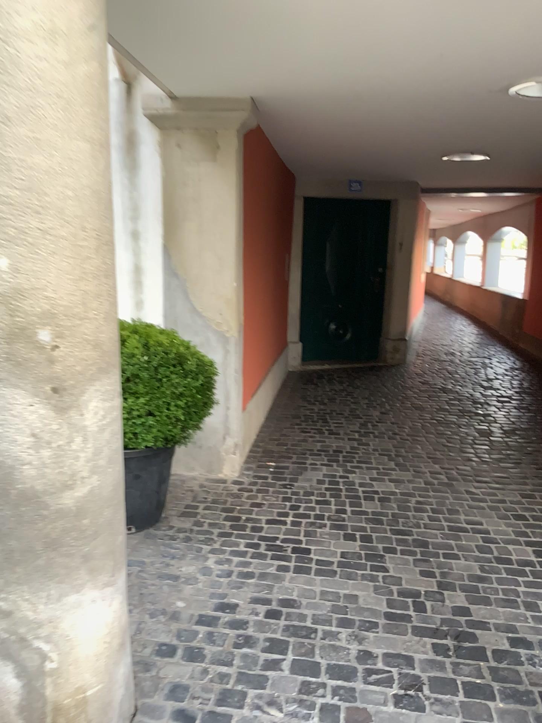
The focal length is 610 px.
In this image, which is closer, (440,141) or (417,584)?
(417,584)

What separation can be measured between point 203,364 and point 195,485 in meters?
0.89

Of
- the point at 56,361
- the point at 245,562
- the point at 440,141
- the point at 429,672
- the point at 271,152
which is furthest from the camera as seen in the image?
the point at 271,152

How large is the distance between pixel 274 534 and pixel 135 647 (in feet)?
3.21

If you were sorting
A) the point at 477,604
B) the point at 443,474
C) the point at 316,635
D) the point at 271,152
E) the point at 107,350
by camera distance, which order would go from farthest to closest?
the point at 271,152, the point at 443,474, the point at 477,604, the point at 316,635, the point at 107,350

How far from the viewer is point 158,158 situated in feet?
11.1

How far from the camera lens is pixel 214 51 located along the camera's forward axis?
7.91 ft

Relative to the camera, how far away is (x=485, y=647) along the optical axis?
2.18 m

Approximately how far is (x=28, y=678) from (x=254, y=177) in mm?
4007

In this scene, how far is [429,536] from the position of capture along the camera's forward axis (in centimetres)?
297

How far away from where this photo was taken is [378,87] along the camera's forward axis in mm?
2889

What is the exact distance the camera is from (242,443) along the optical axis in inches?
150

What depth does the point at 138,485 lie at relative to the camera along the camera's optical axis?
9.44ft

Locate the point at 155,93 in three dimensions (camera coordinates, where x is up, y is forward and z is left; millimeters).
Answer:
(1392, 3168, 612)

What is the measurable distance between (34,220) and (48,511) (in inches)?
28.2

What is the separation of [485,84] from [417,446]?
2.36m

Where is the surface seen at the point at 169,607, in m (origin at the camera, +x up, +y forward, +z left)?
(-0.96, 2.35, 0.40)

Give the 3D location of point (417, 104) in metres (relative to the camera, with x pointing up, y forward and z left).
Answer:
(1.36, 3.23, -0.78)

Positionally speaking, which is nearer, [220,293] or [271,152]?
[220,293]

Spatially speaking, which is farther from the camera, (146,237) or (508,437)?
(508,437)

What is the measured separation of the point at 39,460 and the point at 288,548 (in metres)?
1.60

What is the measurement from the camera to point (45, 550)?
5.07 feet

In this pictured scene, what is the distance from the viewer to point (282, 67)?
2.61 m
